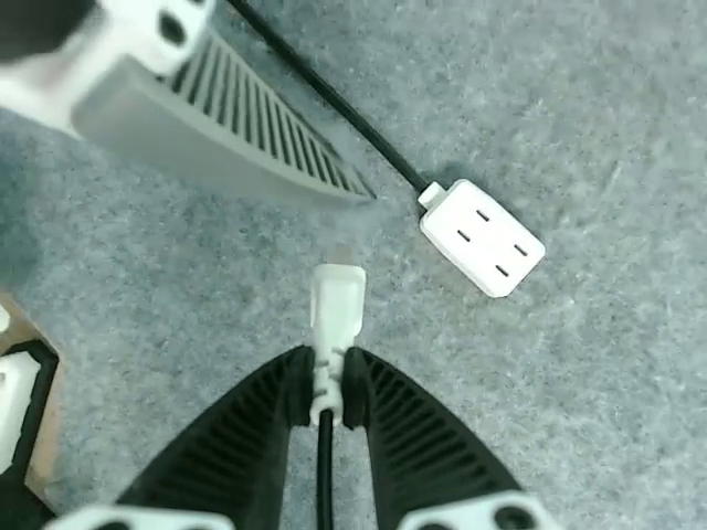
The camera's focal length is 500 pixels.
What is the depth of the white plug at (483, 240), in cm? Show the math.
Actual size ≈ 5.6 cm
Opposite edges: (426, 188), (523, 277)
Apparent size = sqrt((523 - 426)^2 + (277 - 188)^2) = 132 px
Distance = focal length * actual size / apparent size = 500 * 5.6 / 132 = 21.2 cm
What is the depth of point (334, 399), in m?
0.119
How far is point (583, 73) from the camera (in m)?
0.229
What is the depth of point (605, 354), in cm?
22.7
